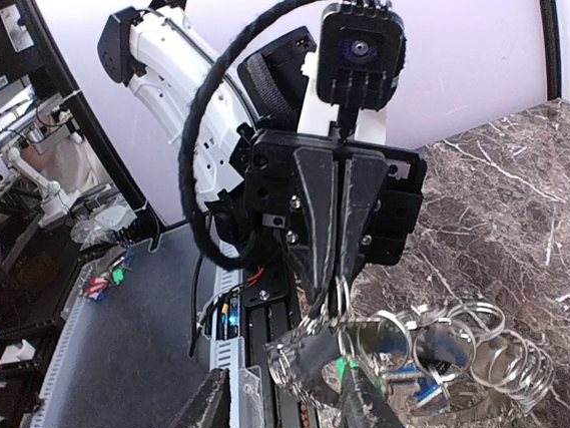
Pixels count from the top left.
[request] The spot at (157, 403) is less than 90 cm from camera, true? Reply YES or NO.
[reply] YES
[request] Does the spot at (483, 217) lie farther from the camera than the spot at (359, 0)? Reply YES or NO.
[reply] YES
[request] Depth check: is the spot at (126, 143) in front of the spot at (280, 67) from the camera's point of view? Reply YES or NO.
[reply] NO
